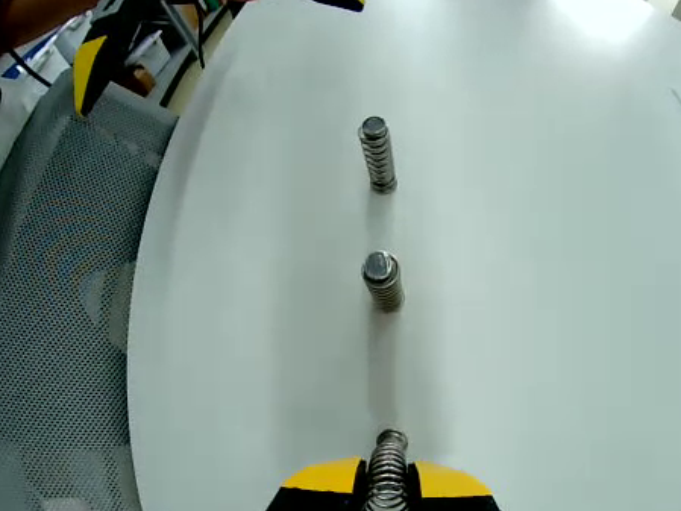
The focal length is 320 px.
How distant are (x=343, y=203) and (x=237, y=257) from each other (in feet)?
0.26

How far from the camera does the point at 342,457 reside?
0.506 ft

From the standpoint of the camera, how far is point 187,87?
5.127 ft

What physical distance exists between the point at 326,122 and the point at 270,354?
0.17 m

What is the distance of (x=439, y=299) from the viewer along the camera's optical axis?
0.569ft

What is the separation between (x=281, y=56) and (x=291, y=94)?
2.98 inches

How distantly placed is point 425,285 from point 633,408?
0.532 ft

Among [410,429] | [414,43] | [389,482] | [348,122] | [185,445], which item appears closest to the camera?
[389,482]

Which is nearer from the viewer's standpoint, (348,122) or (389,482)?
(389,482)

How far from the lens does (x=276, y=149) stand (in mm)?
237

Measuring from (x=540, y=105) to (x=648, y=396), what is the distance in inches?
9.26

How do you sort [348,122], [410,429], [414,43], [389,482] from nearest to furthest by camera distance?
1. [389,482]
2. [410,429]
3. [348,122]
4. [414,43]

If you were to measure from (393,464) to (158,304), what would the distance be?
20.2 cm

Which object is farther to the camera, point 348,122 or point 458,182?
point 348,122

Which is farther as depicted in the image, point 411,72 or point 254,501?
point 411,72

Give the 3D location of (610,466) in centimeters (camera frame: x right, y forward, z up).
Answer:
(16.5, 11.2, -12.3)

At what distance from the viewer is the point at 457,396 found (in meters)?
0.15

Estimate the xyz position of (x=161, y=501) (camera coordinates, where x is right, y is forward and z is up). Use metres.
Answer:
(-0.146, 0.164, -0.175)

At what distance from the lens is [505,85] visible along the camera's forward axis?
0.724ft

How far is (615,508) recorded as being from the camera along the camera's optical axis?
0.321 feet

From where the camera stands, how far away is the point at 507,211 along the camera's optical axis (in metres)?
0.18

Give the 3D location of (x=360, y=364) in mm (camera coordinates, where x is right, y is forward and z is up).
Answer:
(10, 170, -60)

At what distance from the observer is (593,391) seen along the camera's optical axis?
0.13 meters
